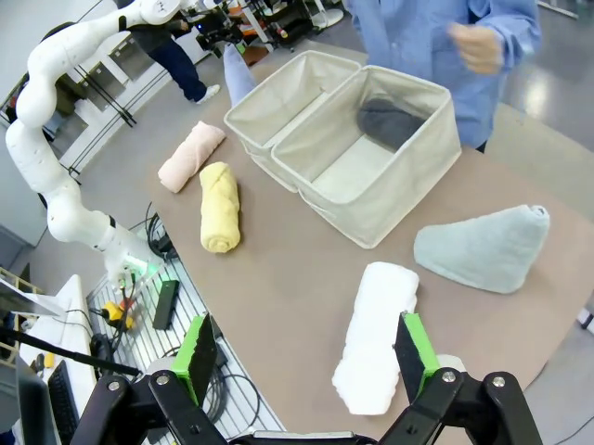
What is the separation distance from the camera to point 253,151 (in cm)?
72.8

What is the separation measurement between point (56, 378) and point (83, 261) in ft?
7.334

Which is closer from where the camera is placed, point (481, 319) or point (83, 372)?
point (481, 319)

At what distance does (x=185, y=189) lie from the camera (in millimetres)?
911

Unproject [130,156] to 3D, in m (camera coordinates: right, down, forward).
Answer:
(-1.838, -0.817, 3.343)

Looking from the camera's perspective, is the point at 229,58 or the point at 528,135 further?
the point at 528,135

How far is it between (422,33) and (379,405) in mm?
640

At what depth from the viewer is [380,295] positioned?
462 mm

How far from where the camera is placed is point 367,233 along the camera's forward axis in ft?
1.809

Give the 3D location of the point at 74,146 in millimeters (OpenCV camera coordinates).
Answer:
(-2969, -1113, 3717)

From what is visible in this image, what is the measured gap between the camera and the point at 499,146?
154.1 cm

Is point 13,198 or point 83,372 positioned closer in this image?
point 83,372

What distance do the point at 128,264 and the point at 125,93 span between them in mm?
3872

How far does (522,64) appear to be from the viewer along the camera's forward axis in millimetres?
1723

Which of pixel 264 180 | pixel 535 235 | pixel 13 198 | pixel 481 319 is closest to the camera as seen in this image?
pixel 535 235

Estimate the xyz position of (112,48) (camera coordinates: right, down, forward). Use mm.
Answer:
(-2357, -2322, 3408)

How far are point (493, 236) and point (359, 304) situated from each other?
0.704 ft

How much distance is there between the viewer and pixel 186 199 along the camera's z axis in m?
0.886

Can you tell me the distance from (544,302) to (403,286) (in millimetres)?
232

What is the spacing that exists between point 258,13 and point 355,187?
297.6 centimetres

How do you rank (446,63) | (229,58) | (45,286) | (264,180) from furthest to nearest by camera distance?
(45,286) → (229,58) → (264,180) → (446,63)

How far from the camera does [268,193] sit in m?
0.759

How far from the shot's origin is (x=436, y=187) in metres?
0.583
